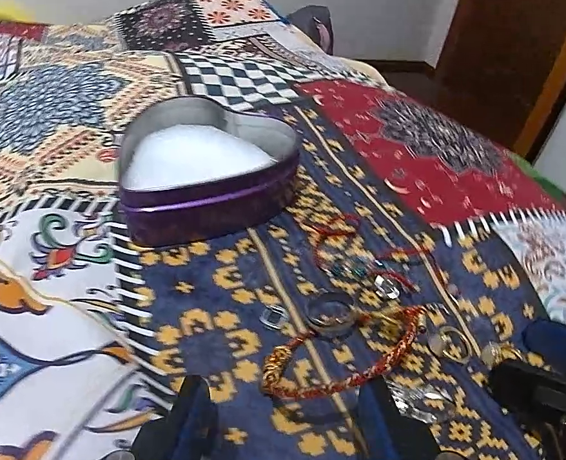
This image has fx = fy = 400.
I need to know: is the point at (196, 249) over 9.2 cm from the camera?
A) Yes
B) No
A
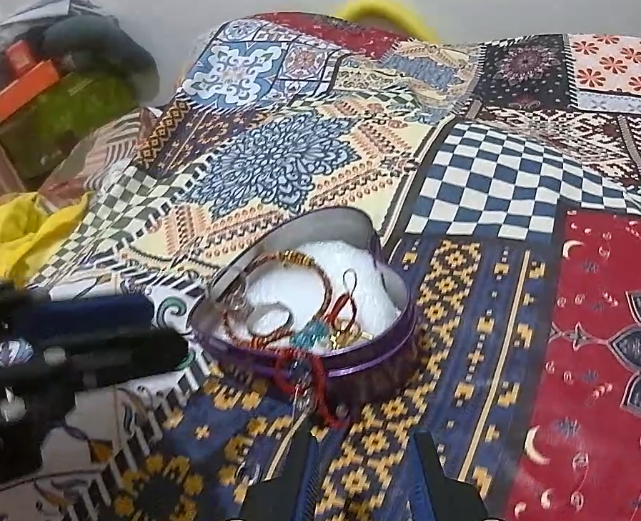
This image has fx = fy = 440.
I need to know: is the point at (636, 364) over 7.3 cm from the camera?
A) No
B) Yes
B
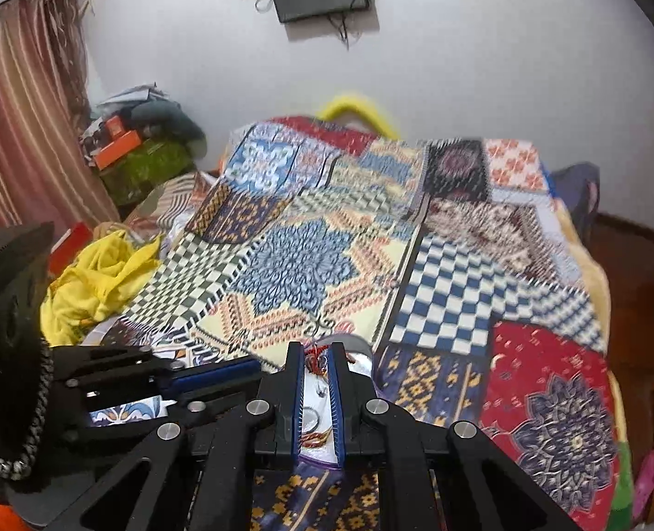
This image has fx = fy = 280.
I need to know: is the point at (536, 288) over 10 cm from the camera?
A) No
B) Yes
B
